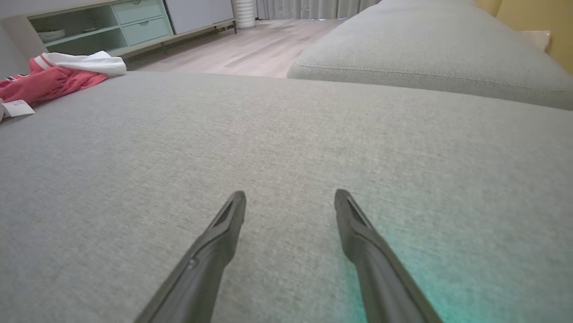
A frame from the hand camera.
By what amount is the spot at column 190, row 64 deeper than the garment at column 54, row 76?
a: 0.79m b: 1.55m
b
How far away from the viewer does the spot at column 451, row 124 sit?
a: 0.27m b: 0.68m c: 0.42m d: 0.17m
d
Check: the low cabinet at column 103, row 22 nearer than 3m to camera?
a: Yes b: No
a
